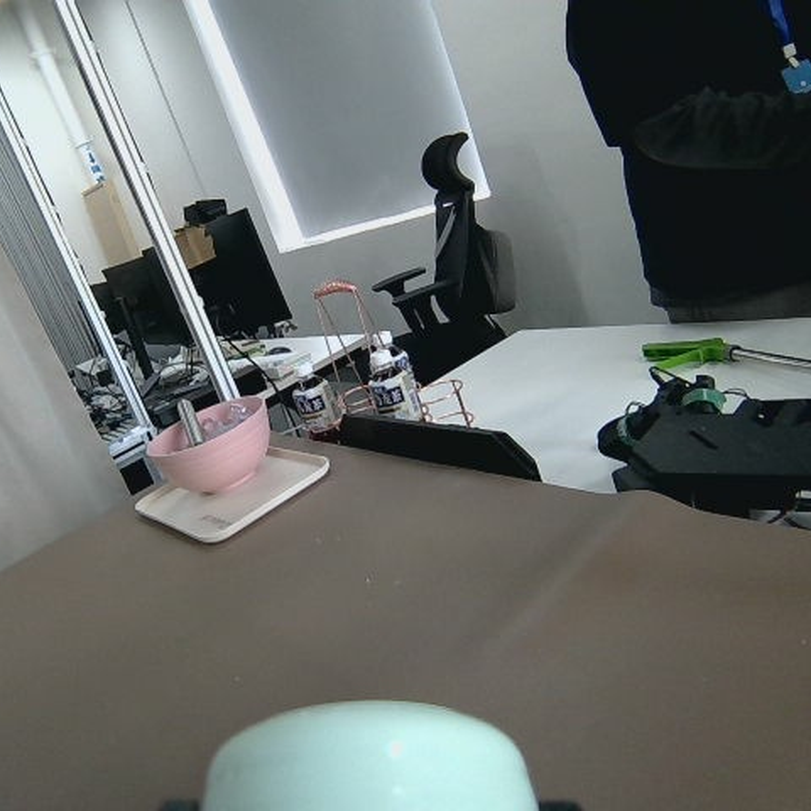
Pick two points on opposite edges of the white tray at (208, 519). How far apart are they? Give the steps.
Actual size ≈ 26.5 cm
Edges: (162, 523), (328, 465)
Size in the image = √((328 − 162)² + (523 − 465)²) = 176 px
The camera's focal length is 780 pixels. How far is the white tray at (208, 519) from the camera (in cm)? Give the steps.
Distance = focal length × actual size ÷ size in the image = 780 × 26.5 ÷ 176 = 117.4 cm
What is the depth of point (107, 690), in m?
0.78
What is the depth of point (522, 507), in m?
0.81
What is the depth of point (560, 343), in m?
1.57
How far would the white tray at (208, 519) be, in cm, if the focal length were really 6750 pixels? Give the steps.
Distance = focal length × actual size ÷ size in the image = 6750 × 26.5 ÷ 176 = 1016.3 cm
